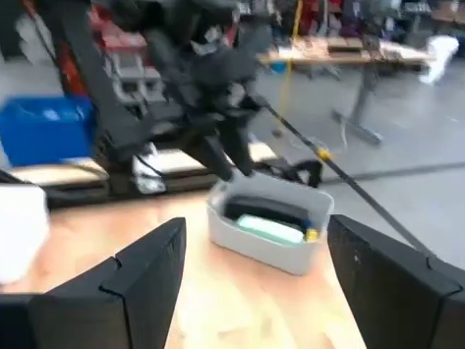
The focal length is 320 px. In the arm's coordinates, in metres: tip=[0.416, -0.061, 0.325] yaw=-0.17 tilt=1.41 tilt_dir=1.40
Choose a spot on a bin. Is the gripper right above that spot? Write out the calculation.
Bin: pixel (288, 259)
Going straight down, the gripper lands: below the picture
Offset right in the picture ≈ 0.098 m
Offset up in the picture ≈ 0.278 m
Picture right, in the arm's axes = (cos(yaw), sin(yaw)) = (cos(-0.17), sin(-0.17)) = (0.986, -0.169)
Picture up, in the arm's axes = (-sin(yaw), cos(yaw)) = (0.169, 0.986)
Move = offset right * picture right + offset up * picture up = 0.098 * (0.986, -0.169) + 0.278 * (0.169, 0.986) = (0.144, 0.258) m
Target = tip + move = (0.416, -0.061) + (0.144, 0.258) = (0.560, 0.197) m
Distance to move = sqrt(0.144^2 + 0.258^2) = 0.295 m
Lined up (within 0.02 m)? 0.295 >= 0.02, so no
